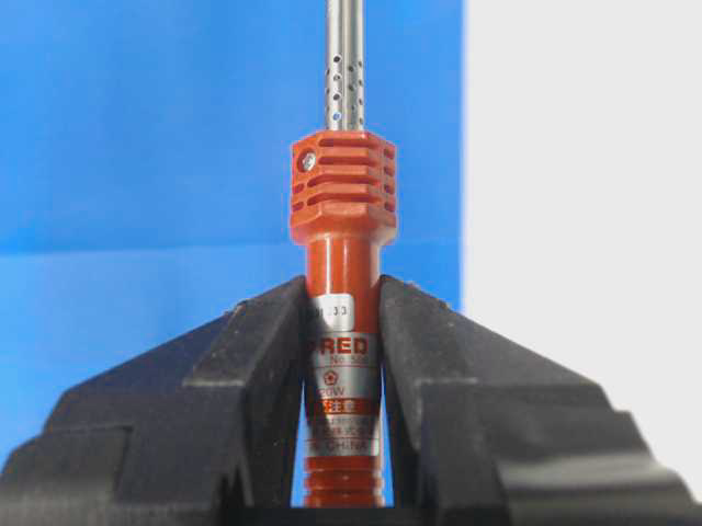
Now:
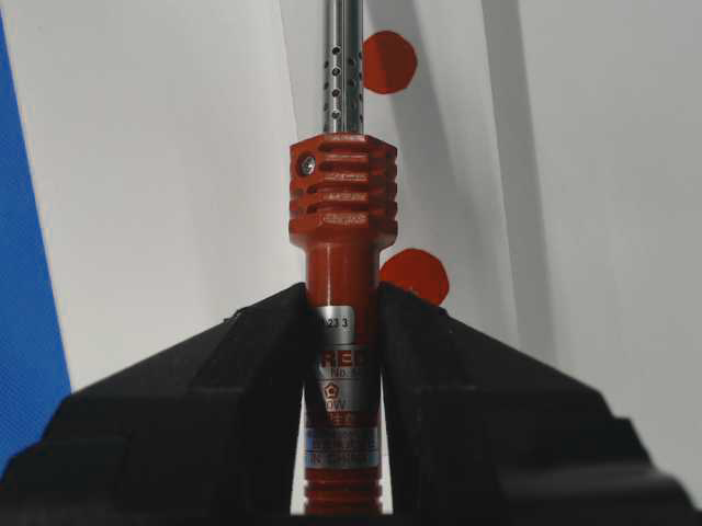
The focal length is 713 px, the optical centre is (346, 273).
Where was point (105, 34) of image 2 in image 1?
out of view
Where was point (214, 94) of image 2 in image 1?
out of view
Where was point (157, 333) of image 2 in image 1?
[554, 128]
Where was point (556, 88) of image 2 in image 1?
out of view
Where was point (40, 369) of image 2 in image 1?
[430, 161]
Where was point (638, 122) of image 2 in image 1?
out of view
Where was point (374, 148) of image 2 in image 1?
moved
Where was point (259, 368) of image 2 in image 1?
on the gripper
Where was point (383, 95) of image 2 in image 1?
out of view
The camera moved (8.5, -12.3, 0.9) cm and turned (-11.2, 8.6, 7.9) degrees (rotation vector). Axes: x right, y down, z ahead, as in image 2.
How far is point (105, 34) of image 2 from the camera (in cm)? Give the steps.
Same point in image 1: out of view, so can't triangulate
Estimated depth ≈ 22.0 cm
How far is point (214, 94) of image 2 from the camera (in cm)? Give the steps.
Same point in image 1: out of view, so can't triangulate
Estimated depth ≈ 22.0 cm
